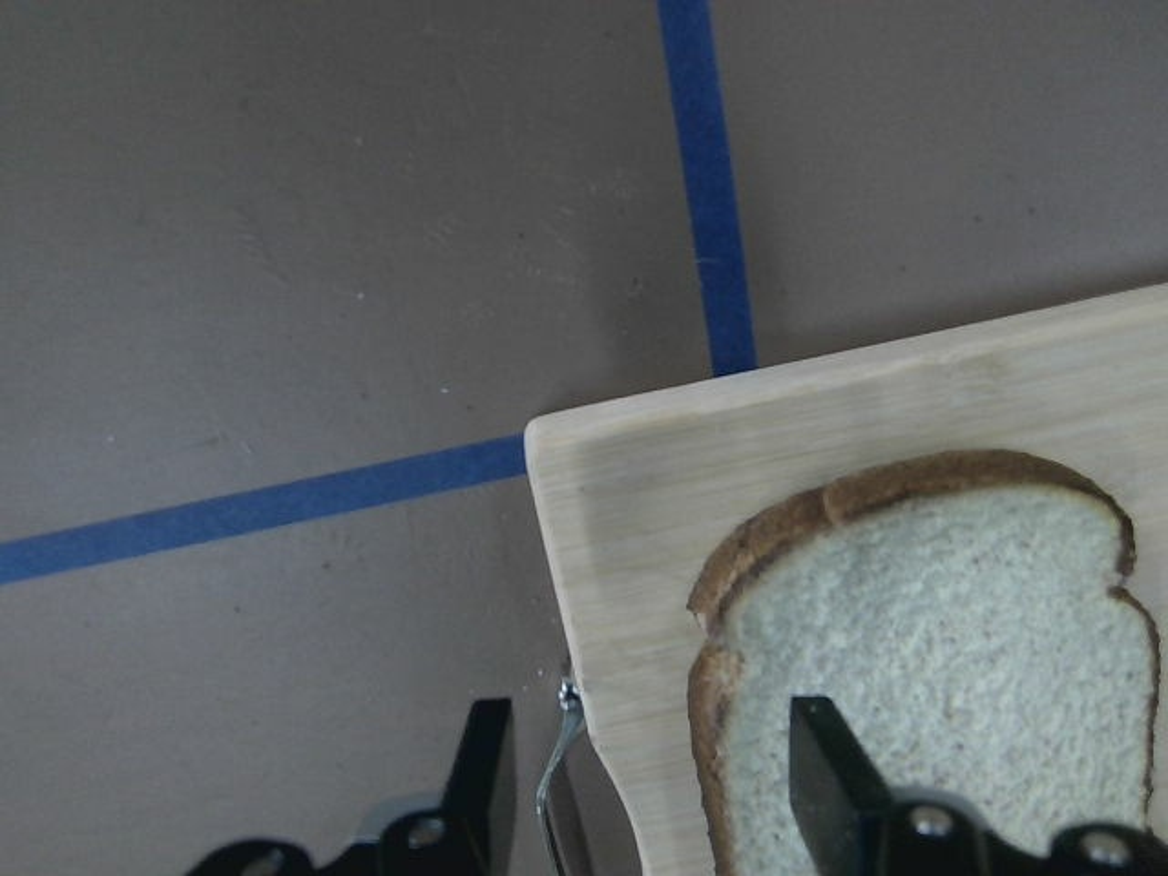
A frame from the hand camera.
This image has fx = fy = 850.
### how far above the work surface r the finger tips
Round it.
approx. 5 centimeters

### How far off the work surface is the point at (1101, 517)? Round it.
approx. 3 centimeters

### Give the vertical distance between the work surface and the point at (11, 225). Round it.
approx. 0 centimeters

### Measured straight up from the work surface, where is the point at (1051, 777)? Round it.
approx. 2 centimeters

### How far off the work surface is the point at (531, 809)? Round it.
approx. 0 centimeters

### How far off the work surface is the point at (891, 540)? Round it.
approx. 3 centimeters

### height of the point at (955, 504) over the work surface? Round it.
approx. 3 centimeters

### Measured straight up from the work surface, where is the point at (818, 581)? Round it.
approx. 3 centimeters

